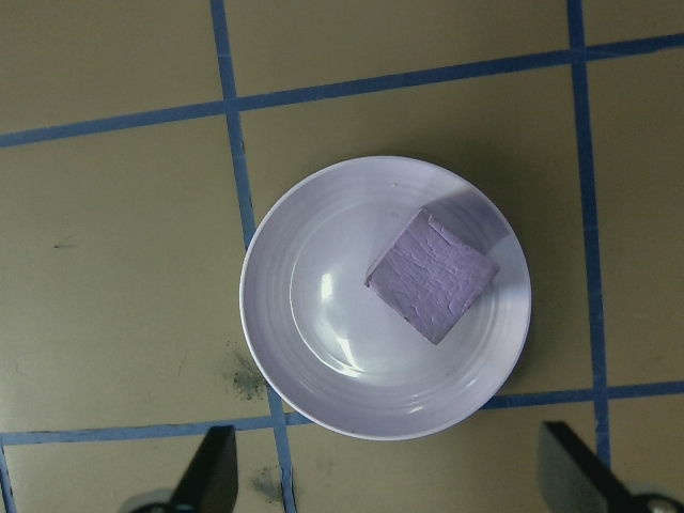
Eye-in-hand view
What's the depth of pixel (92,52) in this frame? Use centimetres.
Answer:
Approximately 35.7 centimetres
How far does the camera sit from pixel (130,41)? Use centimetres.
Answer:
Approximately 35.4 centimetres
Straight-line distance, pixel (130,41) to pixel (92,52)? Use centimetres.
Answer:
Approximately 3.1 centimetres
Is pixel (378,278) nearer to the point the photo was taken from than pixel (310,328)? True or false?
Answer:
True
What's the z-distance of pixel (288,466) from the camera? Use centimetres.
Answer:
Approximately 38.7 centimetres
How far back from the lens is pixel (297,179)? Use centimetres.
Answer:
Approximately 35.7 centimetres
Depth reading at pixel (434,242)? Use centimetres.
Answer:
Approximately 29.0 centimetres
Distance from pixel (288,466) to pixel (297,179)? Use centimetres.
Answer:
Approximately 22.3 centimetres
